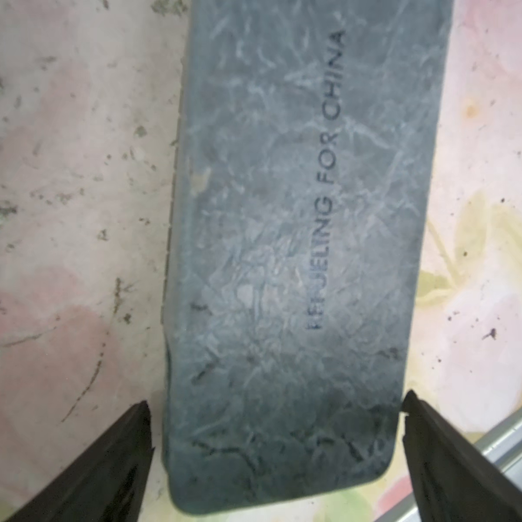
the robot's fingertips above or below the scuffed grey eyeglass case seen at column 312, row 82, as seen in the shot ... below
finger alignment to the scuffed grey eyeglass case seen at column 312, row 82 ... right 0.7 centimeters, up 9.1 centimeters
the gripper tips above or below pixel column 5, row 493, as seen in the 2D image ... above
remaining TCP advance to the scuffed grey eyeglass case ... 1.3 centimeters
